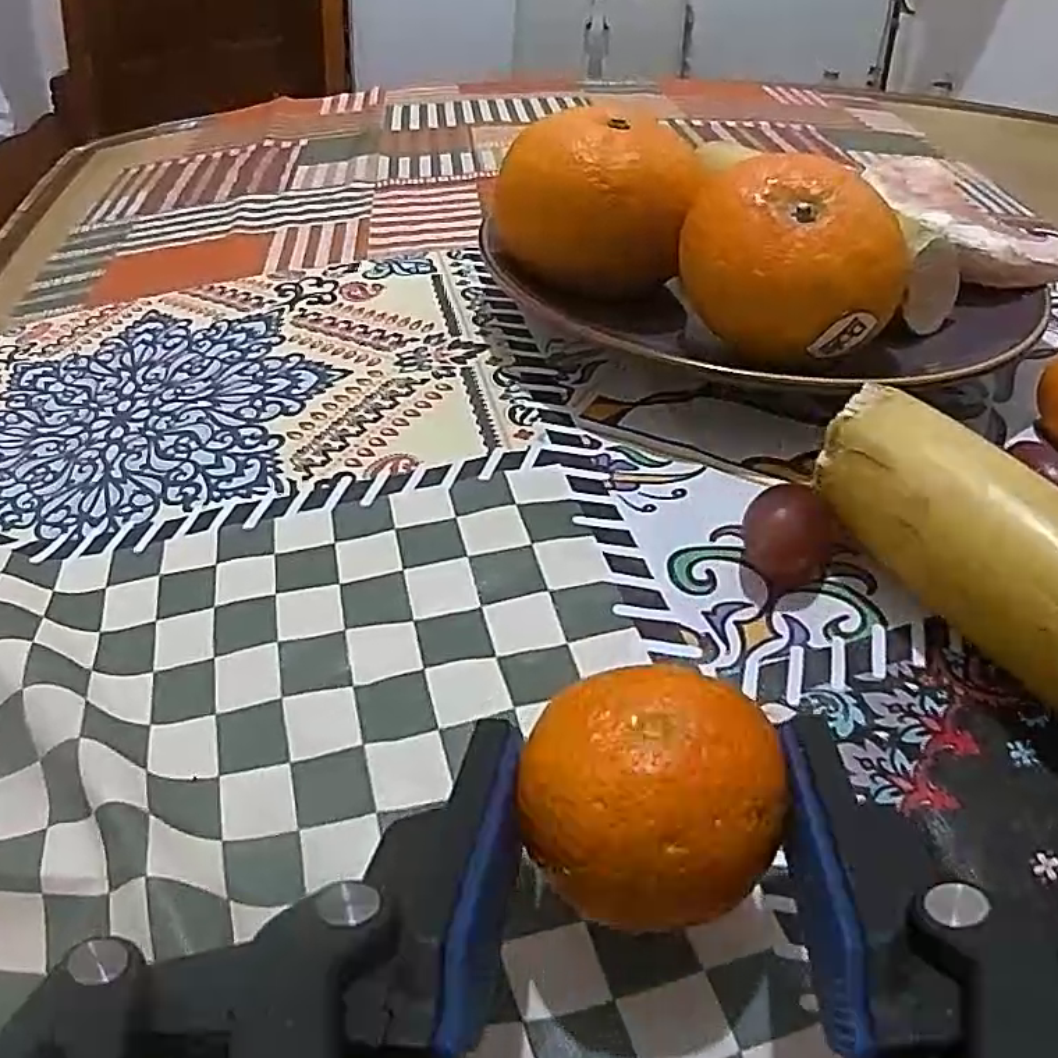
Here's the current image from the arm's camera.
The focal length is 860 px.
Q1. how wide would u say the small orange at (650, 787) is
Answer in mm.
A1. 34 mm

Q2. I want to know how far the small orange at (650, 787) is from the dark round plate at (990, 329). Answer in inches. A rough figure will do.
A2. 8 in

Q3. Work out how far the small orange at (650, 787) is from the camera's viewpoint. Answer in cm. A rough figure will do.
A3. 10 cm

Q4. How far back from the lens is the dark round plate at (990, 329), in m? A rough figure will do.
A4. 0.26 m

